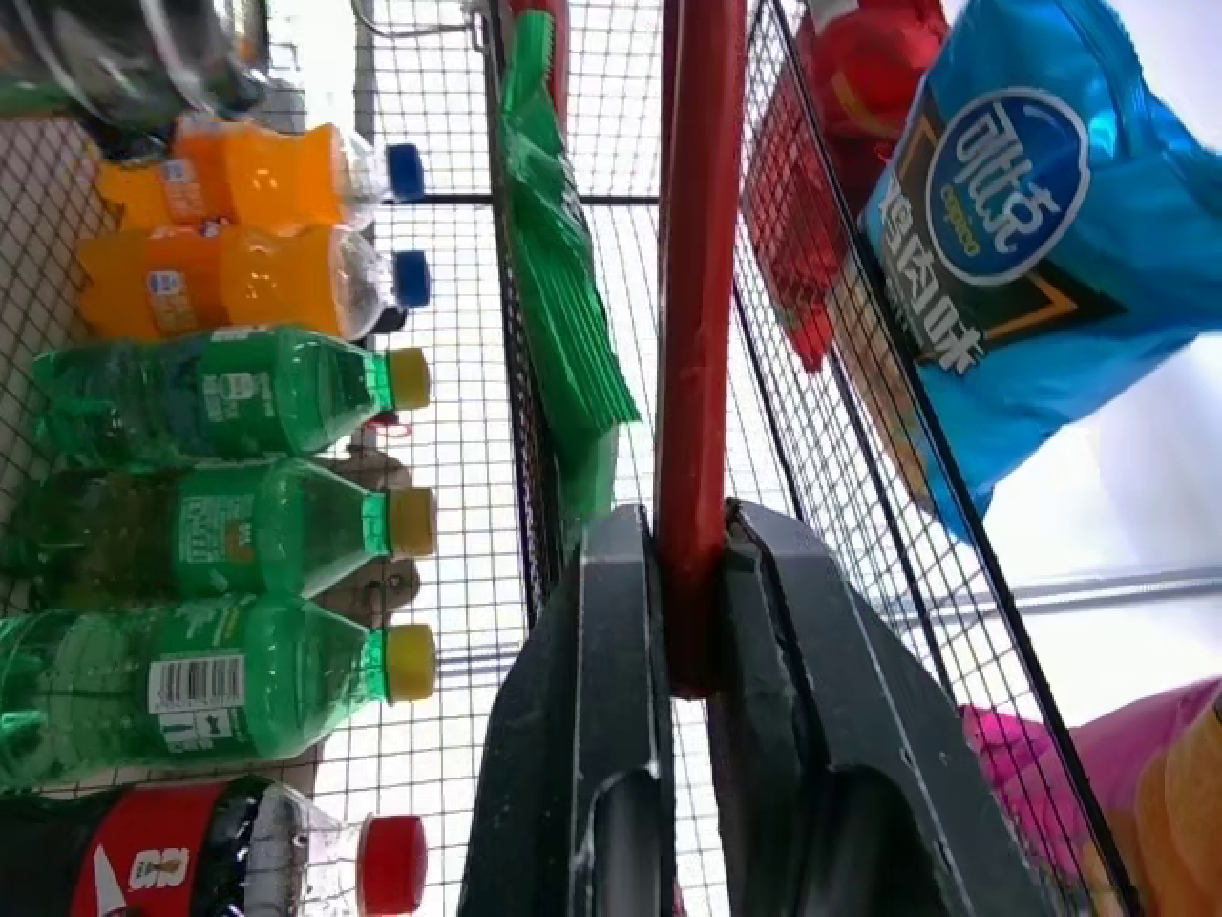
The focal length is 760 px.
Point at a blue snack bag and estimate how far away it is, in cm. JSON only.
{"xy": [1003, 251], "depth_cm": 22.7}
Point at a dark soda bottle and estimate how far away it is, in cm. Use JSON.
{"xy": [231, 860], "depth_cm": 22.6}
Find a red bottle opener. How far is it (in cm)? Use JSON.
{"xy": [697, 287], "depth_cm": 7.6}
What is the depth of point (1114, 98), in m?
0.203
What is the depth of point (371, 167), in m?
0.417
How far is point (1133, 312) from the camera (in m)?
0.200
